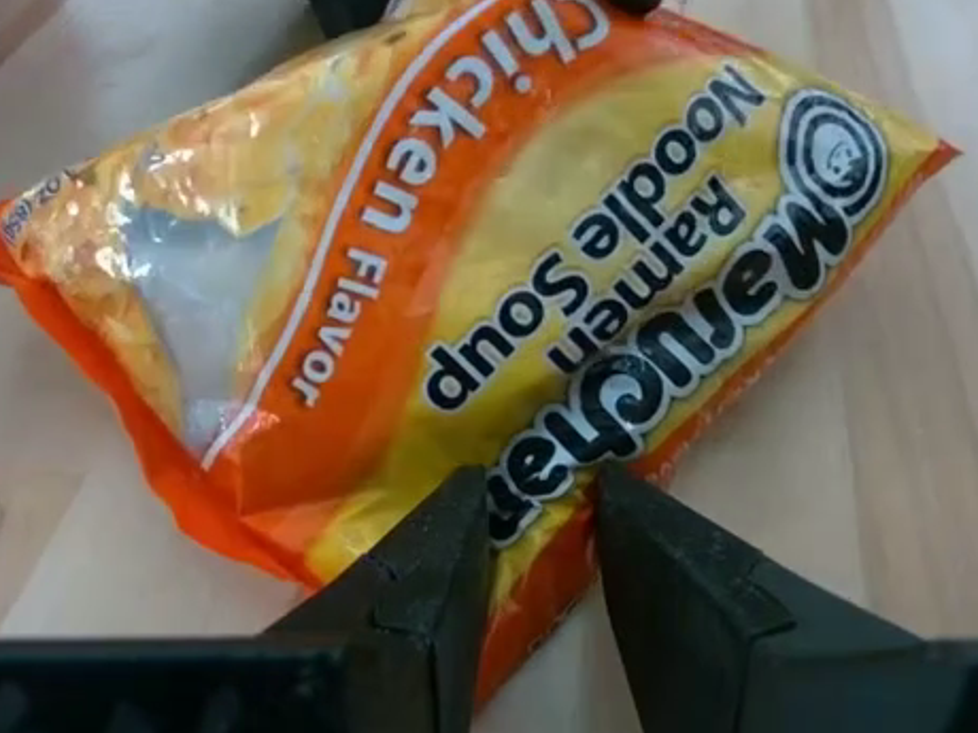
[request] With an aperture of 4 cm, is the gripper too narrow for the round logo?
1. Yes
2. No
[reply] 2.
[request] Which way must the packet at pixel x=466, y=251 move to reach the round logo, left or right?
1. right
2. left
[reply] 1.
